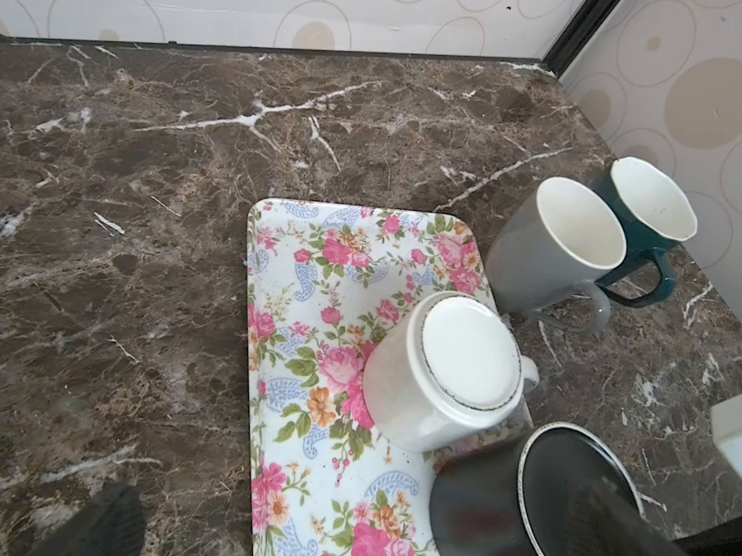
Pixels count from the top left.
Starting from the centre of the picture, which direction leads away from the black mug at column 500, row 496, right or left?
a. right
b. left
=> b
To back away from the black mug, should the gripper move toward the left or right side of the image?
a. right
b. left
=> b
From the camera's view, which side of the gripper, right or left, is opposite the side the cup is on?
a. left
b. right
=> a
